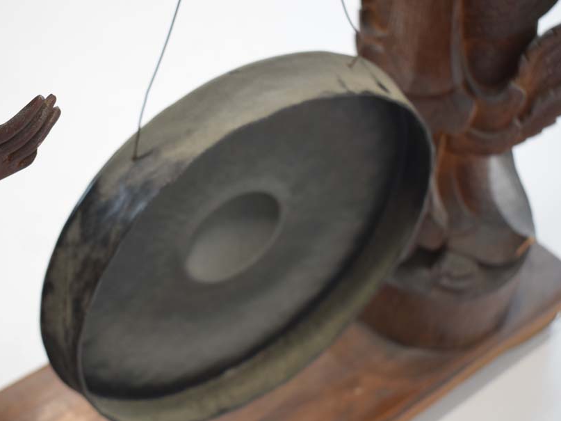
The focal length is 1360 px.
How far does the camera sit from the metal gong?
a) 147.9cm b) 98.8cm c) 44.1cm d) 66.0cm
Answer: d
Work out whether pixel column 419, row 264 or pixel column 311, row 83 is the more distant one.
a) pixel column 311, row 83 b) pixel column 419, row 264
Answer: b
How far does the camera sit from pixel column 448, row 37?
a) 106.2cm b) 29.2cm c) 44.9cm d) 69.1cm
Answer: d
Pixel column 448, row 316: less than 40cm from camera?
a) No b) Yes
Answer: a
